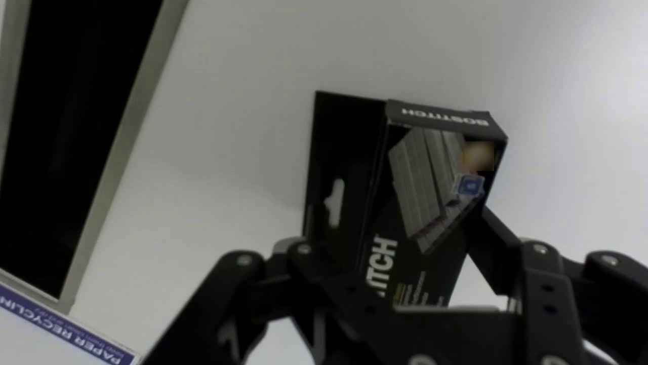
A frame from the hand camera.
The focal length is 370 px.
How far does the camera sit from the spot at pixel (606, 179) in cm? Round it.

16

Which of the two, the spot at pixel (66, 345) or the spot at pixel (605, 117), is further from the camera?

spot at pixel (66, 345)

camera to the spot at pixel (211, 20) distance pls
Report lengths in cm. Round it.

16

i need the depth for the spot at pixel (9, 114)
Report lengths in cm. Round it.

20

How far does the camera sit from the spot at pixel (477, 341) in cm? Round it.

9

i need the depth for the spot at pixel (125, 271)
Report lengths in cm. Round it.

24

